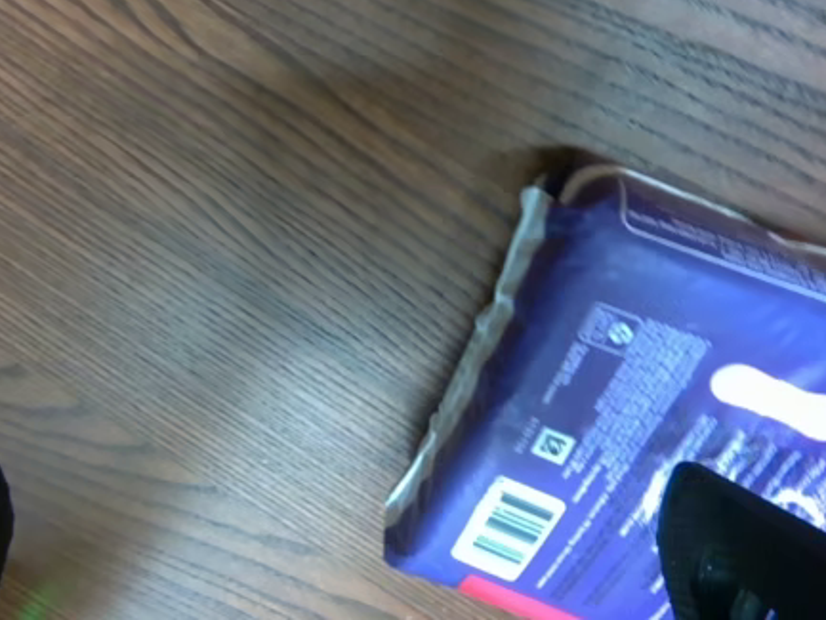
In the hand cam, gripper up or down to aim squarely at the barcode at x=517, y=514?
down
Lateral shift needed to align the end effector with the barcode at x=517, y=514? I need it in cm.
right by 5.2
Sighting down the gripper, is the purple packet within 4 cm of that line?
No.
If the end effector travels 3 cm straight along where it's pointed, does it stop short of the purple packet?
Yes.
